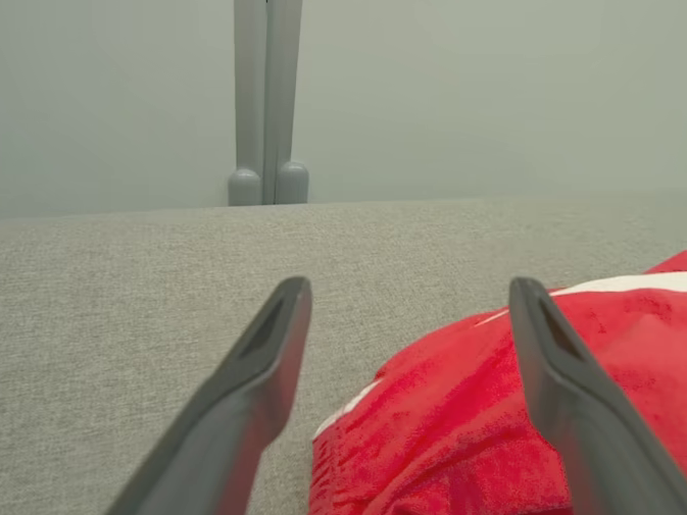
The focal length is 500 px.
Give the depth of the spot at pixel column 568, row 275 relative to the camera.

30.5 centimetres

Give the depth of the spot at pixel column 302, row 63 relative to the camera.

59.6 centimetres

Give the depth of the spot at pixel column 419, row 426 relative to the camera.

14.6 centimetres

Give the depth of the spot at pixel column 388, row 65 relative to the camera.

62.5 centimetres

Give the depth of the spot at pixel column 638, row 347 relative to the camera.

14.5 centimetres

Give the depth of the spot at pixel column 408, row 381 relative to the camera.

16.8 centimetres

